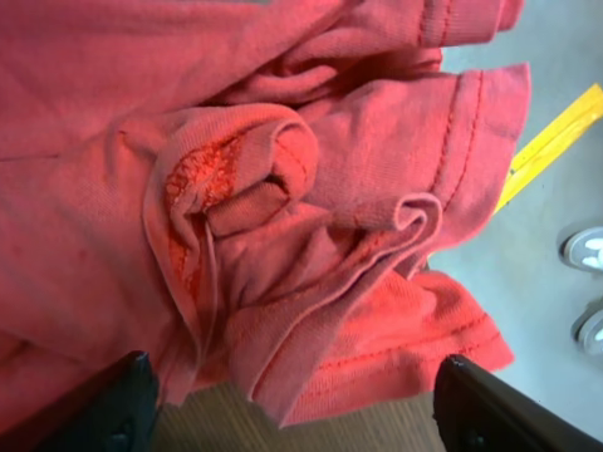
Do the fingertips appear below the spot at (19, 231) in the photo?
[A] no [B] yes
B
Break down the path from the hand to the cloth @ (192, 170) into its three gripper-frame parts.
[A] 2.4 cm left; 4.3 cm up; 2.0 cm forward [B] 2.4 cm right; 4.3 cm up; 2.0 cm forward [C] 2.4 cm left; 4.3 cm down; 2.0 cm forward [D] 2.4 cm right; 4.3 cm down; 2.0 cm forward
A
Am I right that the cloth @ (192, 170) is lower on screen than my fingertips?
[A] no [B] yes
A
